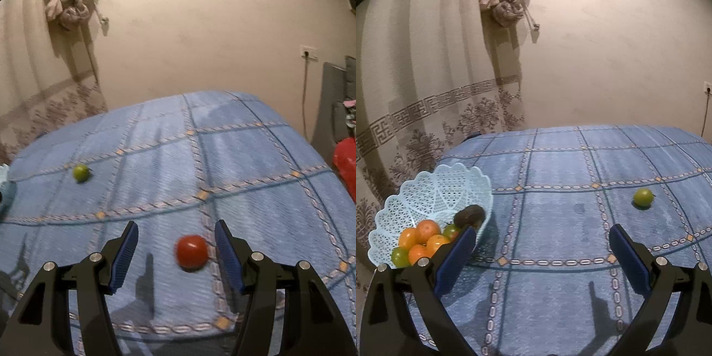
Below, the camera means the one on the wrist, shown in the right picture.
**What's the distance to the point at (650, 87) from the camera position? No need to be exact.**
approx. 82 cm

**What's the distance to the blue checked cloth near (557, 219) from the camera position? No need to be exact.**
approx. 22 cm

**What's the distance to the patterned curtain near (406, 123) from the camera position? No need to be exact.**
approx. 33 cm

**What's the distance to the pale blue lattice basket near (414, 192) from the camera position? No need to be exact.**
approx. 25 cm

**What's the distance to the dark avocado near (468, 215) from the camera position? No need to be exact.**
approx. 18 cm

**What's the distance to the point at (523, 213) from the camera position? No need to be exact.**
approx. 23 cm

